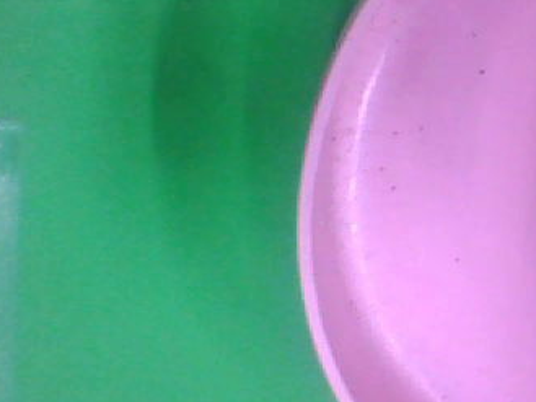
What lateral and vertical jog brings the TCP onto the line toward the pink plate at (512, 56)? 66 mm right / 10 mm up
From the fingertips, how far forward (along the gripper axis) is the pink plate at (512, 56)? 80 mm
